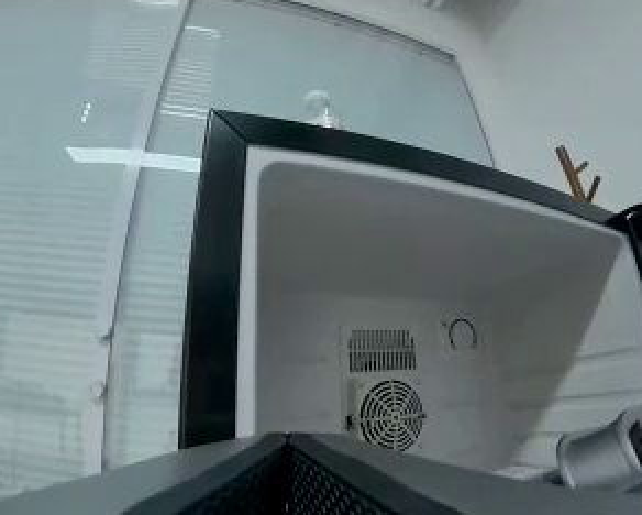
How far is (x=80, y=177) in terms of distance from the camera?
598mm

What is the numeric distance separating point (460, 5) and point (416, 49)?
71.6cm

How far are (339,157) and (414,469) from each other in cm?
14.8

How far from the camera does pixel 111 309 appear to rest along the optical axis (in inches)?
21.35

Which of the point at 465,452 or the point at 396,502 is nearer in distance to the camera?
the point at 396,502

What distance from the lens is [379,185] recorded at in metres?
0.188

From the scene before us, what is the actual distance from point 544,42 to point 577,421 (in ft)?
4.860

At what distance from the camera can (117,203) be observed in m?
0.611

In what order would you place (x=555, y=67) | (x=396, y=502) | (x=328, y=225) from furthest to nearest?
(x=555, y=67) > (x=328, y=225) > (x=396, y=502)

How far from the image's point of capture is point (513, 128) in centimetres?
118.5

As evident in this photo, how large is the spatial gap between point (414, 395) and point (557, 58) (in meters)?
1.436

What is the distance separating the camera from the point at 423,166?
19.7 cm

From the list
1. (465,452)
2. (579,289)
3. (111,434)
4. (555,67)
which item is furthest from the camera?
(555,67)

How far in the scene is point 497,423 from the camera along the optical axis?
376mm

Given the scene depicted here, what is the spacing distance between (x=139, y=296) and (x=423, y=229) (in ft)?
1.777

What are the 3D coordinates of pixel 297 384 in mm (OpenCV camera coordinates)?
(-22, 128, 320)

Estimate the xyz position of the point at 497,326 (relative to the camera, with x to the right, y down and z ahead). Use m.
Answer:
(0.234, 0.089, 0.411)

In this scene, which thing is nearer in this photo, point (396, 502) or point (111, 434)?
point (396, 502)

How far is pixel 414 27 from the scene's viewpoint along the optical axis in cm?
122.1

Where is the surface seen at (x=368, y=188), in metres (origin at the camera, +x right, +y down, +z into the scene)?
(0.027, -0.040, 0.189)

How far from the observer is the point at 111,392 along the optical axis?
49.7 centimetres

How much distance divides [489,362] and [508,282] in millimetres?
114

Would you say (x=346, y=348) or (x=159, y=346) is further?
(x=159, y=346)
